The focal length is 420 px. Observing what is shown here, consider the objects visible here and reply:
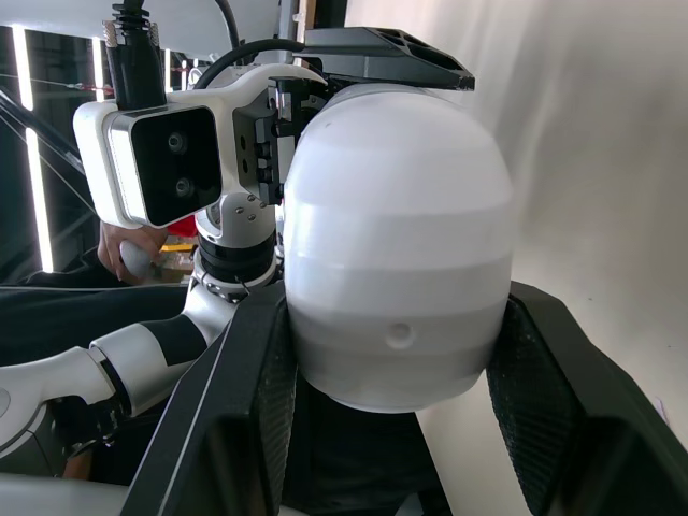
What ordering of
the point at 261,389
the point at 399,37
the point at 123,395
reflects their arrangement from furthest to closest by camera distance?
the point at 123,395
the point at 399,37
the point at 261,389

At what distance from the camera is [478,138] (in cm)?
7.7

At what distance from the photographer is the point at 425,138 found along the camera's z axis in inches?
2.88

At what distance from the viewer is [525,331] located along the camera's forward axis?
7.1 centimetres

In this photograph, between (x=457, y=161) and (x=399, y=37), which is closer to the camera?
(x=457, y=161)

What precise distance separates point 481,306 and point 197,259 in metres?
0.310

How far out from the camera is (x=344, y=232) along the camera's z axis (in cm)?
6.9

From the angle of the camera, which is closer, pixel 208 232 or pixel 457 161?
pixel 457 161

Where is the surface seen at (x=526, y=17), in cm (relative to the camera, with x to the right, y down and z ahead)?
(10.0, -13.4, 23.2)

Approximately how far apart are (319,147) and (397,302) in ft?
0.101

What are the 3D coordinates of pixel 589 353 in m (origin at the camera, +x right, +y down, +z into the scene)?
(0.038, 0.015, 0.065)

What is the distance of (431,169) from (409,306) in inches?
0.92

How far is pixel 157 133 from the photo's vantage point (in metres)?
0.157

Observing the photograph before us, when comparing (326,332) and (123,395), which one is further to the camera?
(123,395)

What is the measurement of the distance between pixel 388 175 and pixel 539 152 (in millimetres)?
174

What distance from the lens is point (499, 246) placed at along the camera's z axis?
0.236 feet

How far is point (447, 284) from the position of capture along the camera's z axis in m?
0.070

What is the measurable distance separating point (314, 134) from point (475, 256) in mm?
37

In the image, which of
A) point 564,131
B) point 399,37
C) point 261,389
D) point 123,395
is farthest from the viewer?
point 123,395

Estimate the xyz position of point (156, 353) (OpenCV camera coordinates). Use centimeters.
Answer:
(-13.8, 6.8, 30.5)

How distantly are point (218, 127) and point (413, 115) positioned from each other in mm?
131

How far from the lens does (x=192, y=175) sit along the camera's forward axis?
0.575 ft

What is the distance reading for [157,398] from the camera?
0.987 feet
